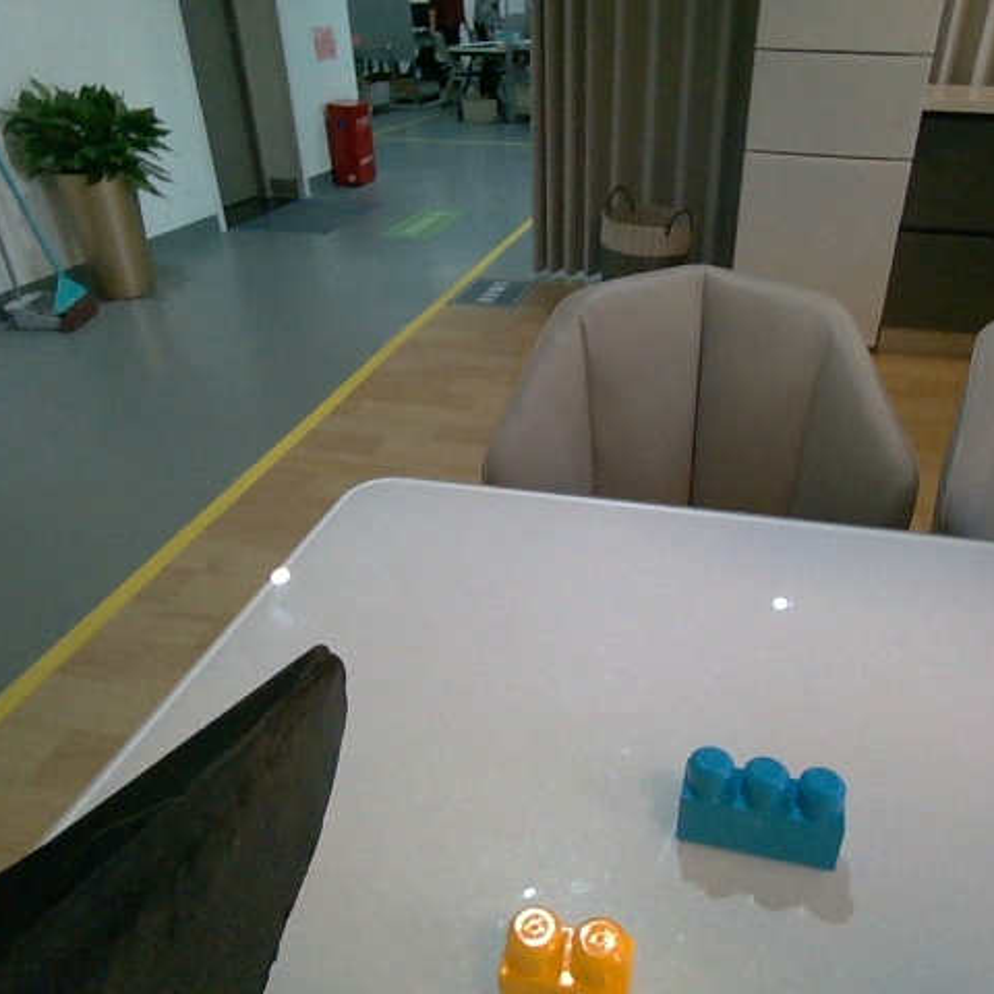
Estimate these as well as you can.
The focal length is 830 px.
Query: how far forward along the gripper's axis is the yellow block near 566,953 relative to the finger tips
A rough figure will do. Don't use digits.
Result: fifteen centimetres
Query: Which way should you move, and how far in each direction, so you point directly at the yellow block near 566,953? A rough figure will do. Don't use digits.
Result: three centimetres left, thirty-one centimetres down
